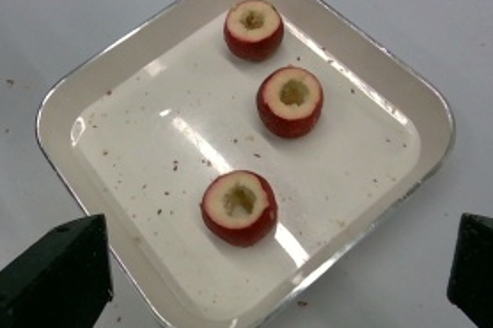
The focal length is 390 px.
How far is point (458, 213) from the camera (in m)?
0.166
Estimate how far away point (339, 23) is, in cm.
18.6
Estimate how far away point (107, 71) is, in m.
0.198
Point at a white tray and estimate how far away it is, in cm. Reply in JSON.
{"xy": [149, 126], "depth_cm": 19.2}
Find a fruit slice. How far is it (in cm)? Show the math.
Pixel: (238, 206)
Edge pixels: (214, 233), (266, 180)
Size in the image = √((266 - 214)² + (233 - 180)²) = 74 px
Physical size ≈ 3.0 cm
Depth = focal length · physical size / size in the image = 390 · 3.0 / 74 = 15.8 cm
